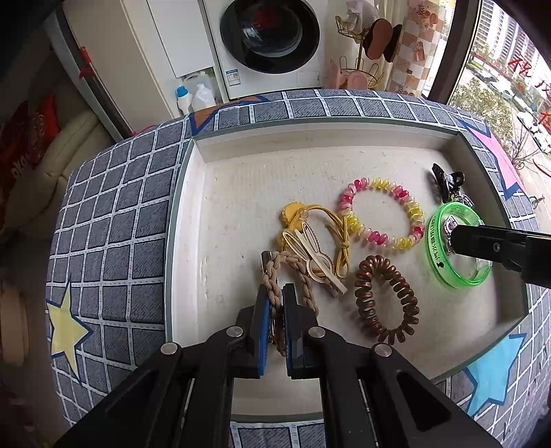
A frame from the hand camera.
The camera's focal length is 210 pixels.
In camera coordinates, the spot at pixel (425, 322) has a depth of 12.0 cm.
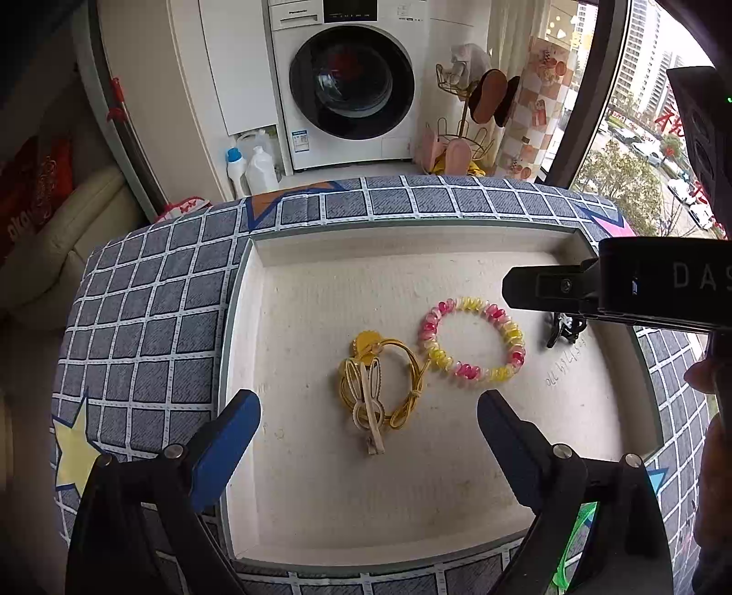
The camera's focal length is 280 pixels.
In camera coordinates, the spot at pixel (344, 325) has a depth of 19.1 cm.
